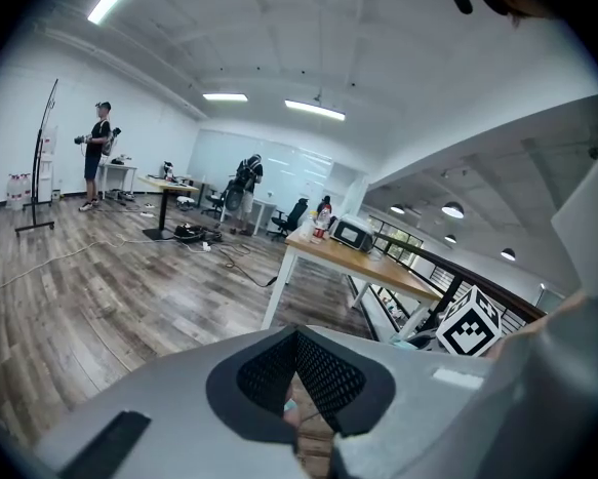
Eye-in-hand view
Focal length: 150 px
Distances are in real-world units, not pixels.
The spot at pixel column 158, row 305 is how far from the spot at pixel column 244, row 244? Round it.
~182 cm

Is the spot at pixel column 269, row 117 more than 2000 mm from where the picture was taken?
yes

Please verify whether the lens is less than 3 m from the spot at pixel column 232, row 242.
yes

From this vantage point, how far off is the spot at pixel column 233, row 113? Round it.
~384 cm

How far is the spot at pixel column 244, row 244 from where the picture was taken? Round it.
~262 cm

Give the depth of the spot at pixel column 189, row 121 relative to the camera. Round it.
~361 cm

